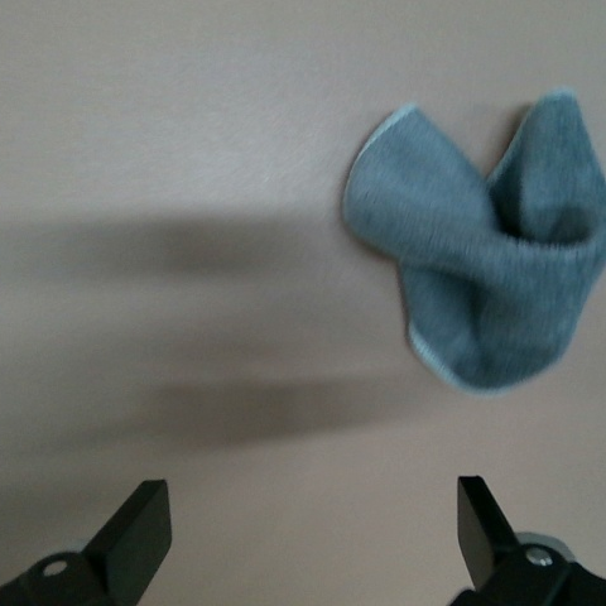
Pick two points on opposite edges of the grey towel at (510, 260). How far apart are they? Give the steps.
Physical size ≈ 12.3 cm
Opposite edges: (452, 142), (558, 356)
Size in the image = sqrt((558 - 452)^2 + (356 - 142)^2) = 239 px
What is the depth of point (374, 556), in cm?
29.5
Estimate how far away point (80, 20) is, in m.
0.214
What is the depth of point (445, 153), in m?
0.250
